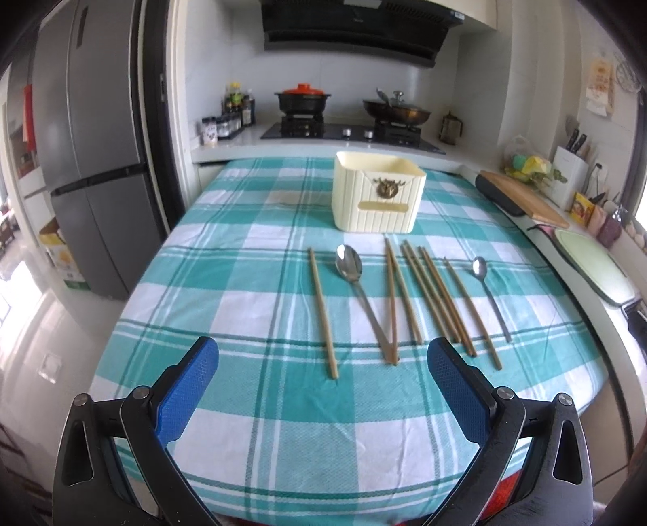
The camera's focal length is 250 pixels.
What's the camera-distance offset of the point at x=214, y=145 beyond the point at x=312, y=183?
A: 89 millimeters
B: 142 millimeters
B
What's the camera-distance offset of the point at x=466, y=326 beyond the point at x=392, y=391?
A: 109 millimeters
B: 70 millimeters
B
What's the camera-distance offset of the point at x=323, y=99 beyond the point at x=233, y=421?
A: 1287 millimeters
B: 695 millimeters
B
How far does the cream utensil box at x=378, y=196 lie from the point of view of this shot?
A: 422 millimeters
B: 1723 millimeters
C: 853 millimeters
A
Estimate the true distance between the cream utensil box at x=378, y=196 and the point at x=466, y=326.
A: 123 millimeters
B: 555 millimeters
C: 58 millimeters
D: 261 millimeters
D
